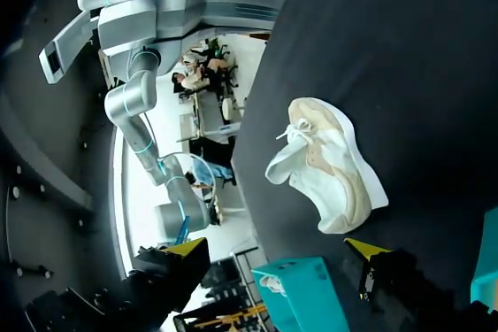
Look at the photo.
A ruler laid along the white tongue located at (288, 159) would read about 81 millimeters.
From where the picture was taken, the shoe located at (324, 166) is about 272 millimeters away.
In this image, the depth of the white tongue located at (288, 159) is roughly 278 millimeters.
